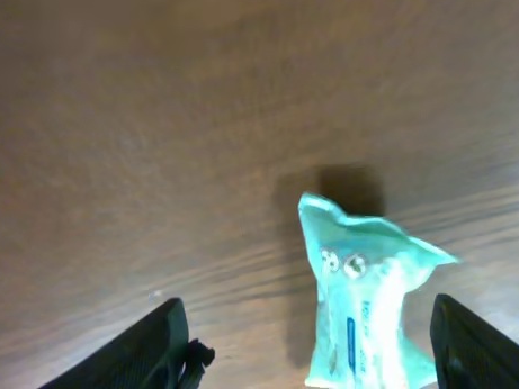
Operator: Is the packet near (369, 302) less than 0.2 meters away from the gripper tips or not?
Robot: Yes.
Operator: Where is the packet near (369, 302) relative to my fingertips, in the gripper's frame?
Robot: 0.029 meters to the right, 0.060 meters down, 0.067 meters forward.
